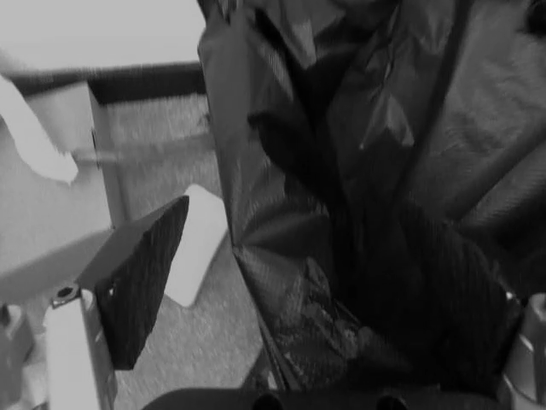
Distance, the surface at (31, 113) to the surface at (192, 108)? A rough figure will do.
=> approximately 8 inches
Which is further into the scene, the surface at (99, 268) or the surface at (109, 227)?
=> the surface at (109, 227)
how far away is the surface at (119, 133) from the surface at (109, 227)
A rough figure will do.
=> approximately 6 inches
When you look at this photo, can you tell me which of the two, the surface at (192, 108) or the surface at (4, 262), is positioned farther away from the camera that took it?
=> the surface at (192, 108)
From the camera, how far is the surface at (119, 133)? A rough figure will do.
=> approximately 17 inches
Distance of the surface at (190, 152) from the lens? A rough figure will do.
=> approximately 16 inches
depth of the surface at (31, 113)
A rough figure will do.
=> approximately 12 inches
